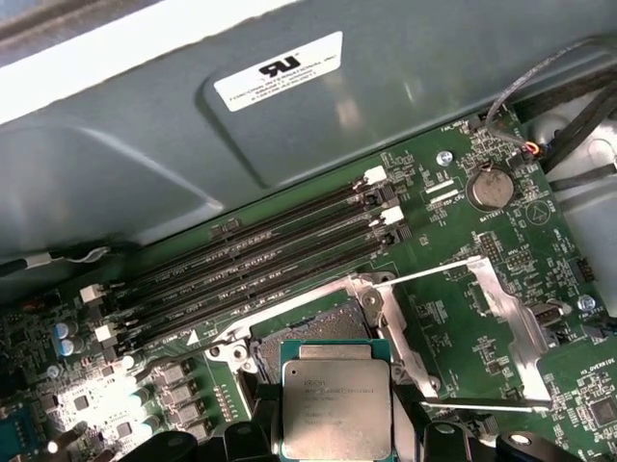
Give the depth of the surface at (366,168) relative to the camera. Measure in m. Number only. 0.196
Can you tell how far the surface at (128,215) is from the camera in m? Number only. 0.154
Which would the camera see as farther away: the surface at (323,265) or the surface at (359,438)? surface at (323,265)
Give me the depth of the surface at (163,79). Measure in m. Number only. 0.072
